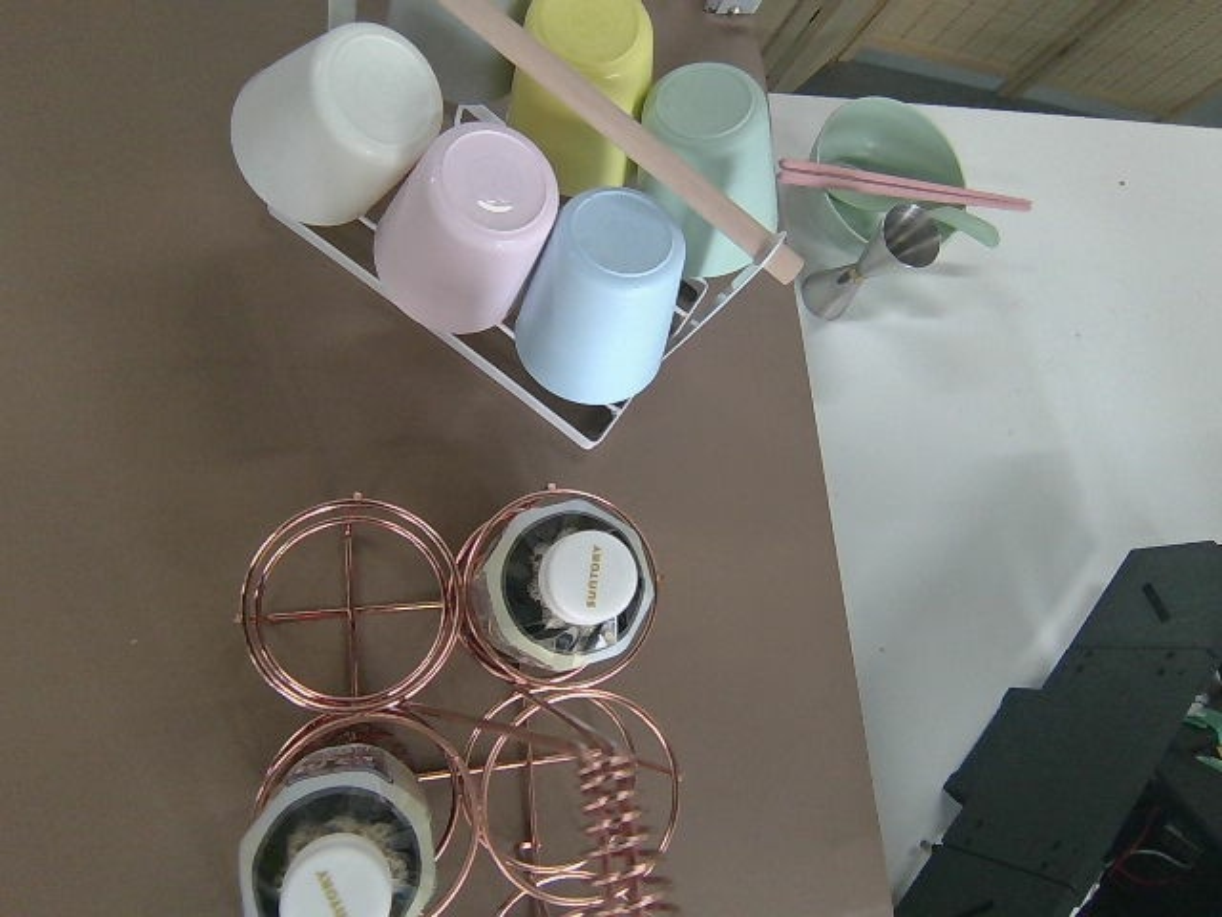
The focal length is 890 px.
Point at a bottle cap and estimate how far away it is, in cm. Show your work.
Position in the image: (587, 572)
Edges: (539, 578), (636, 578)
Size in the image = 636 − 539 = 97 px
Actual size ≈ 4.0 cm
Distance = focal length × actual size ÷ size in the image = 890 × 4.0 ÷ 97 = 36.7 cm
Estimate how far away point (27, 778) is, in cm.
41.0
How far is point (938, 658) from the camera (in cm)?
67.7
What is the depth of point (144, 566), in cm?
44.2
